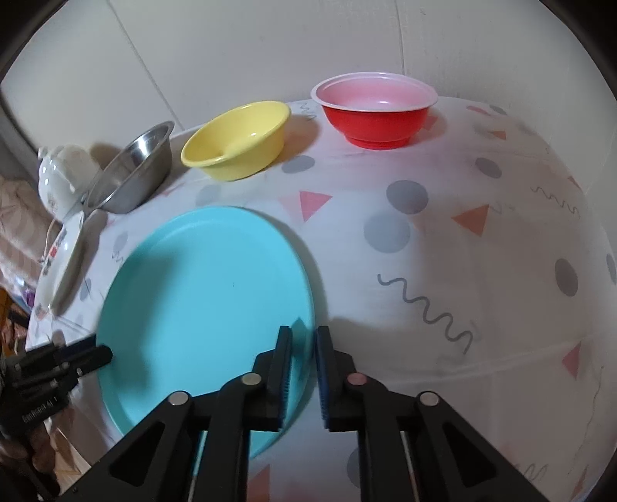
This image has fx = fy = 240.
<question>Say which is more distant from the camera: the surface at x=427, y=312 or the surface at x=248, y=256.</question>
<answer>the surface at x=248, y=256</answer>
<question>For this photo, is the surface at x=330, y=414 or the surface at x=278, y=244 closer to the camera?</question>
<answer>the surface at x=330, y=414</answer>
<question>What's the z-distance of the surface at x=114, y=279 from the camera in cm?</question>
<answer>17.9 cm</answer>
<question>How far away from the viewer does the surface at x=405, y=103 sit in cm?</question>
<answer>18.3 cm</answer>
